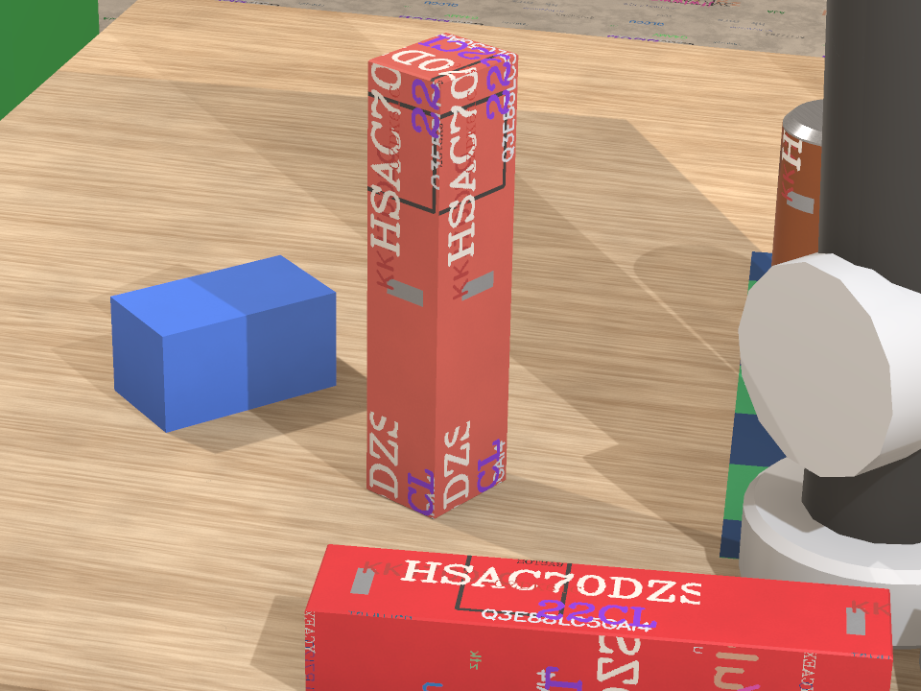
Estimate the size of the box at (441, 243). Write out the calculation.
Actual span: about 19.8 cm
Opposite edges: (441, 514), (442, 34)
Span in pixels = sqrt((442 - 441)^2 + (514 - 34)^2) = 480 px
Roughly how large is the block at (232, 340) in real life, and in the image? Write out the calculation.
Actual span: about 10.3 cm
Opposite edges: (113, 370), (335, 316)
Span in pixels = sqrt((335 - 113)^2 + (370 - 316)^2) = 228 px
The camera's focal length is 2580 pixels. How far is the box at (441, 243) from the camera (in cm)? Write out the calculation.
Distance = focal length * actual span / span in pixels = 2580 * 19.8 / 480 = 106.4 cm
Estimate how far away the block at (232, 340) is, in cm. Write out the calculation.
Distance = focal length * actual span / span in pixels = 2580 * 10.3 / 228 = 116.6 cm
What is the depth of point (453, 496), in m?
1.071
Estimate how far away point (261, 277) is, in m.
1.169
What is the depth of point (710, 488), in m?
1.096
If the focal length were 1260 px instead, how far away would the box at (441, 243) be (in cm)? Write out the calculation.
Distance = focal length * actual span / span in pixels = 1260 * 19.8 / 480 = 52.0 cm
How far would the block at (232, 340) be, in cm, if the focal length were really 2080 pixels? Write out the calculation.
Distance = focal length * actual span / span in pixels = 2080 * 10.3 / 228 = 94.0 cm
